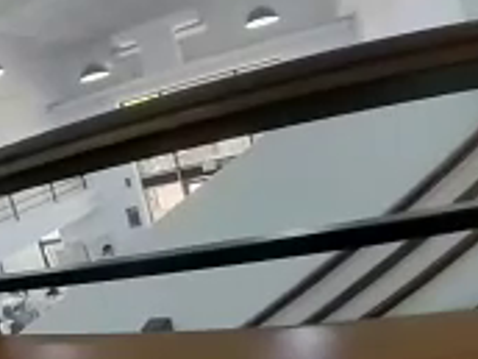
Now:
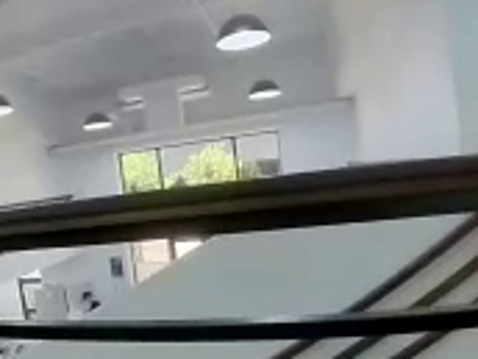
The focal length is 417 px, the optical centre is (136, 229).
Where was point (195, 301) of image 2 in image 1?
[214, 228]
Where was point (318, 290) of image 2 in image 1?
[335, 213]
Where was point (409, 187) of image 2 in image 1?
[416, 63]
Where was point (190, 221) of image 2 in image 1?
[172, 133]
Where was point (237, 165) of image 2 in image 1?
hidden
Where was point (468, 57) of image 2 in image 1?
out of view
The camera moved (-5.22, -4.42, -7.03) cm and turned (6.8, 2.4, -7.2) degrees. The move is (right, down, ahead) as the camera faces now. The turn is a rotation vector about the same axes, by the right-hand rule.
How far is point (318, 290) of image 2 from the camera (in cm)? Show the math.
Match in image 1: (335, 213)
Lens distortion: too large to triangulate
Estimated depth: about 200.9 cm
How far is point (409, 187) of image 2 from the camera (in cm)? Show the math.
Match in image 1: (416, 63)
Lens distortion: too large to triangulate
Estimated depth: about 52.9 cm
